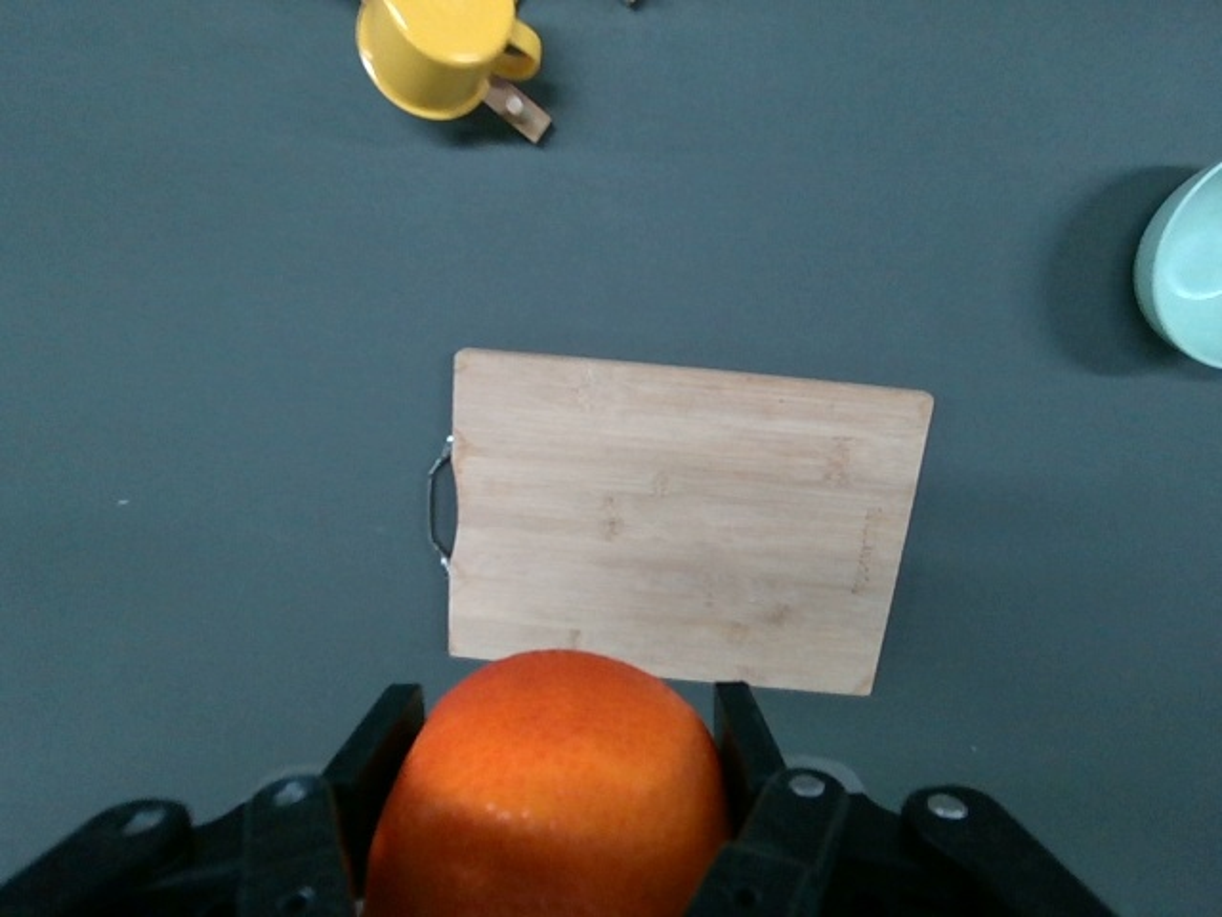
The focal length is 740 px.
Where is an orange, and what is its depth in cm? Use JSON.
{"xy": [558, 791], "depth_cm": 11.2}
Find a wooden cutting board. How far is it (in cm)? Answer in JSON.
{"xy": [690, 524], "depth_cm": 53.5}
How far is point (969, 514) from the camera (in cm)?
54.0
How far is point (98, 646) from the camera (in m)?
0.59
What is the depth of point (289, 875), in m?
0.09
